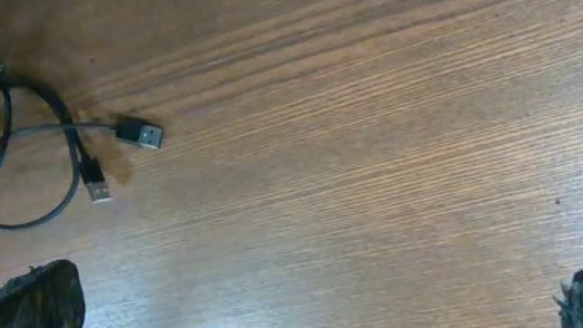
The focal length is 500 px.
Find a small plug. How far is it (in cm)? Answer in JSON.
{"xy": [141, 133], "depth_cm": 31.7}
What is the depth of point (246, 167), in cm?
30.7
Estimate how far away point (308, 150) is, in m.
0.29
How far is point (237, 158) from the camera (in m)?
0.31
